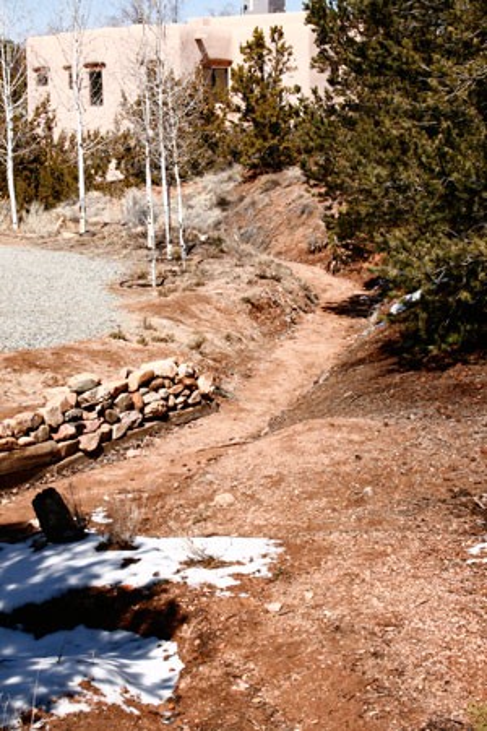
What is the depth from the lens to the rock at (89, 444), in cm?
1078.9
